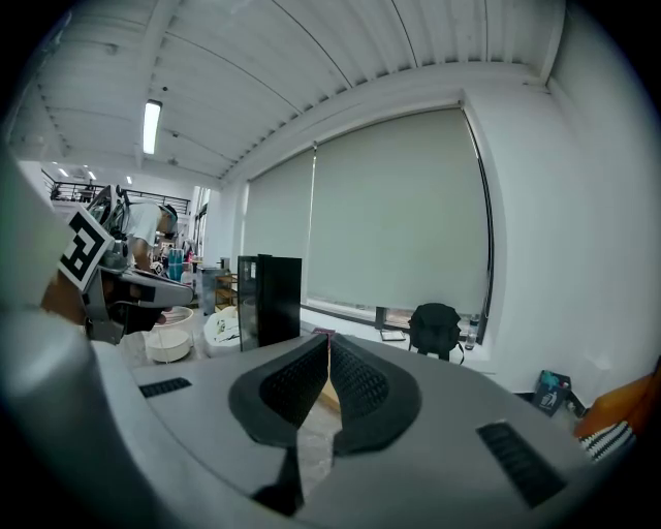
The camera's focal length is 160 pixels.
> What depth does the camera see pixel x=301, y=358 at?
0.077 m
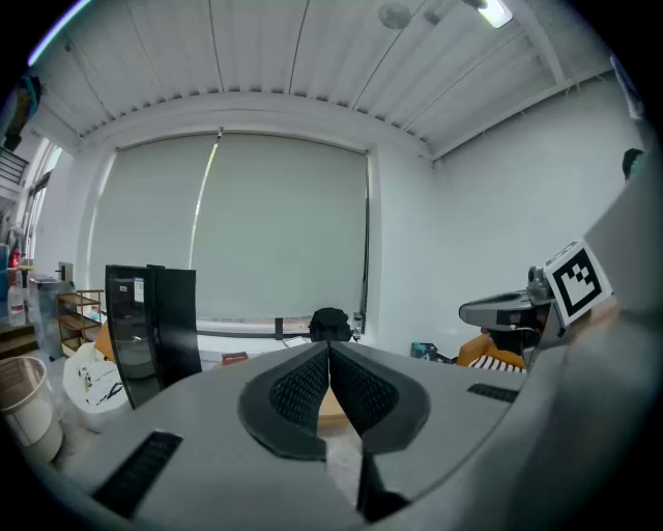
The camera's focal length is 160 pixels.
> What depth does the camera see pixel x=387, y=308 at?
1.432 m
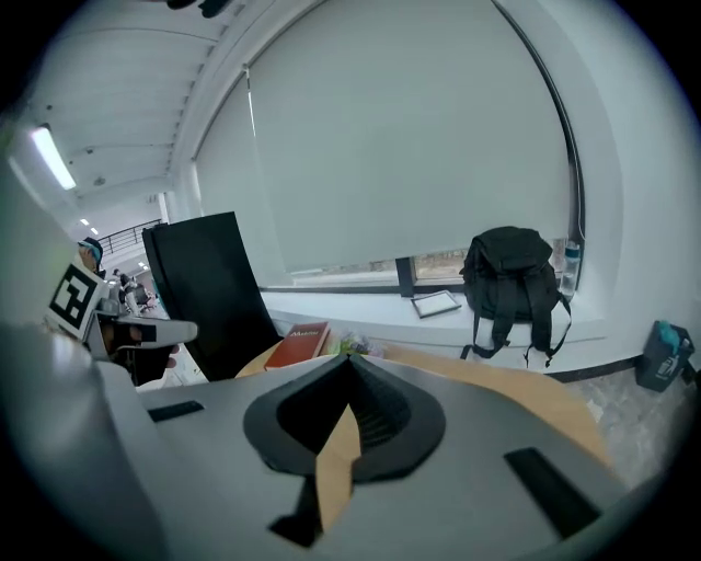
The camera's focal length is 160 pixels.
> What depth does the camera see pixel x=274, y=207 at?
1.057 m
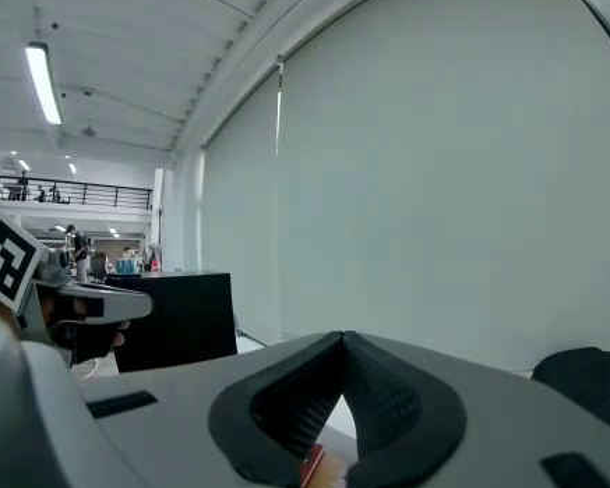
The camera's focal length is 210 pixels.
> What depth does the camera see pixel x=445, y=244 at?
0.582 m
